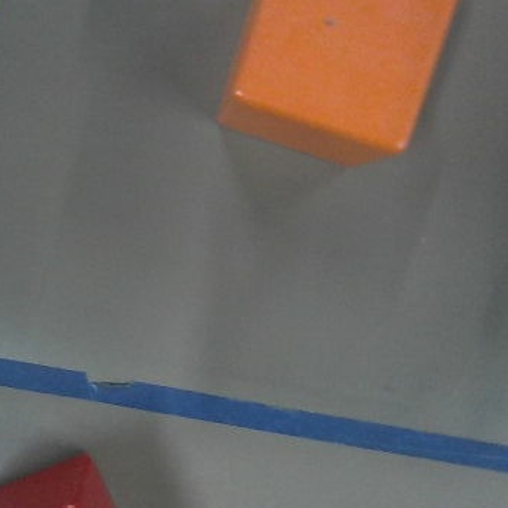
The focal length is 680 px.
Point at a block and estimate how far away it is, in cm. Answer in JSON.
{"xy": [335, 62], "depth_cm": 17.8}
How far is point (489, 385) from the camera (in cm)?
24.4
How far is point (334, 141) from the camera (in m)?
0.195
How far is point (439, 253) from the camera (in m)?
0.236
